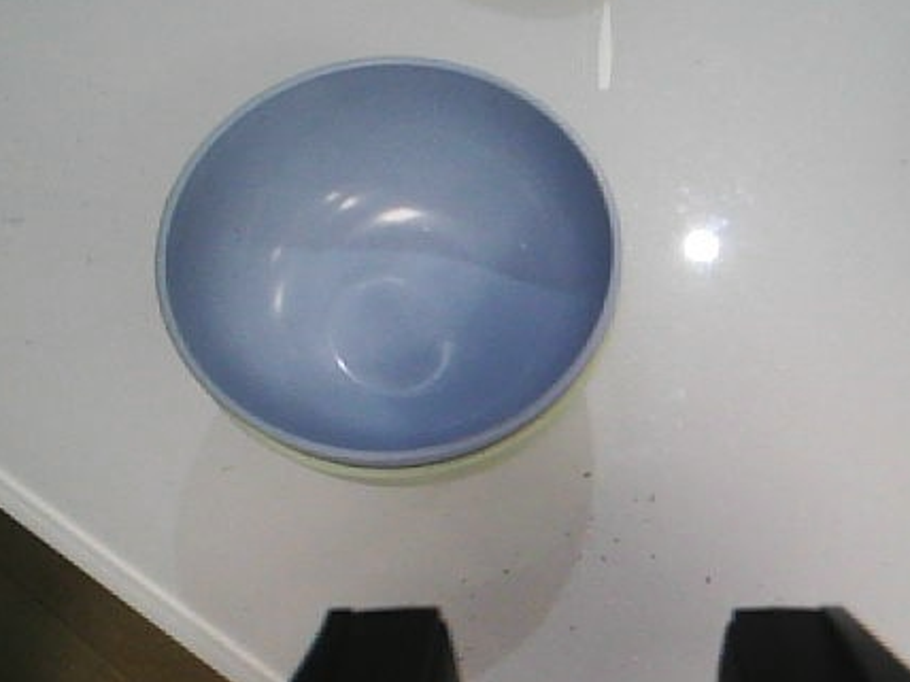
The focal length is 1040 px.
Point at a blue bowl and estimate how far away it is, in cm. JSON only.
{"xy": [388, 241], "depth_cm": 36.7}
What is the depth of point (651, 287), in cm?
38.5
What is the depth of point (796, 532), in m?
0.346
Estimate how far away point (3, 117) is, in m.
0.418
